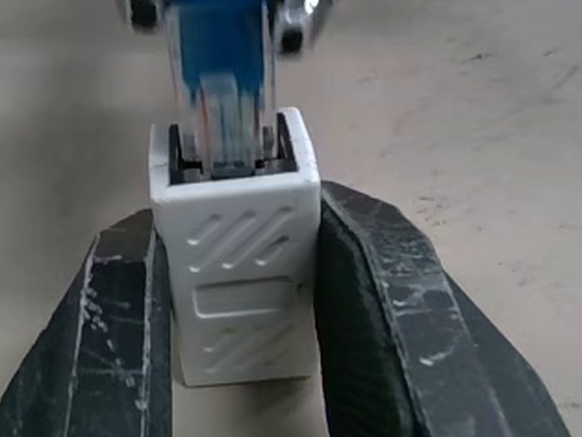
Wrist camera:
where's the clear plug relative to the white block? The clear plug is in the opening at the top of the white block.
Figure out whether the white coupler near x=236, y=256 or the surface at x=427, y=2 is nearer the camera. white coupler near x=236, y=256
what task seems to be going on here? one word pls Insertion
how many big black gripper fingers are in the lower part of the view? There are two big black gripper fingers.
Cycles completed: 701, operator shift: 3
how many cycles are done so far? 701 cycles
